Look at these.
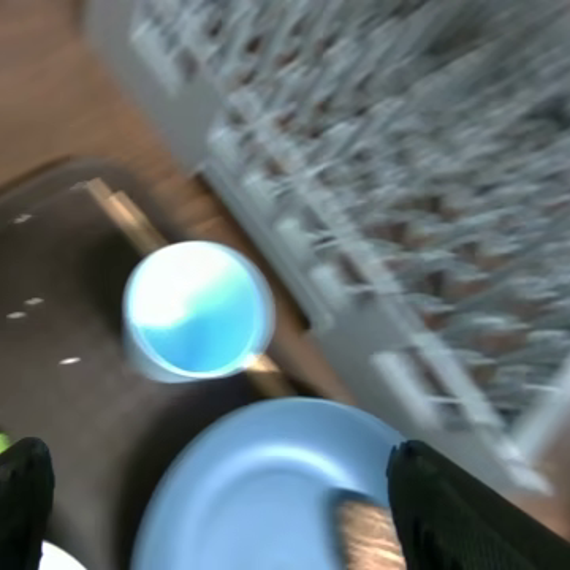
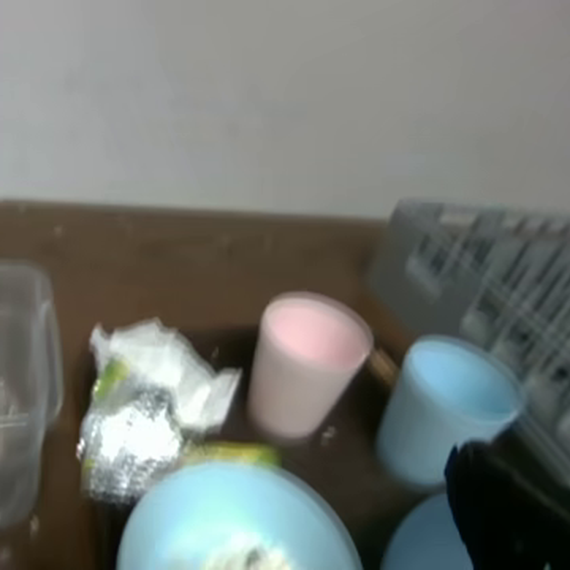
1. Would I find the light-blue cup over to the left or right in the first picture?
left
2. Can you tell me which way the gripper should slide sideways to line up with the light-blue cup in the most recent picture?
right
